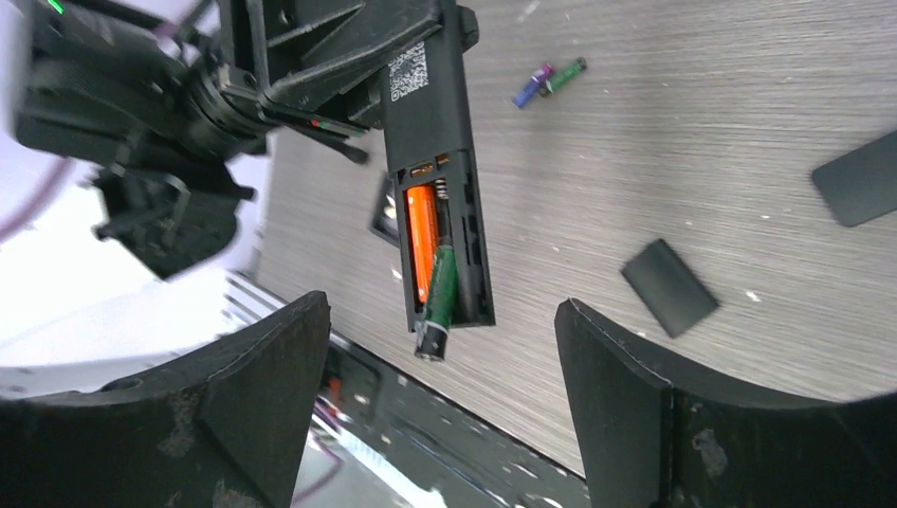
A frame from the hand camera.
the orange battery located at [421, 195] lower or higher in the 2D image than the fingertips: Higher.
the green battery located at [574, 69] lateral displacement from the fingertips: 0.103 m to the right.
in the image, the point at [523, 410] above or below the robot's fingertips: Below.
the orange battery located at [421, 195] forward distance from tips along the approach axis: 0.041 m.
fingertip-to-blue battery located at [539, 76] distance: 0.302 m.
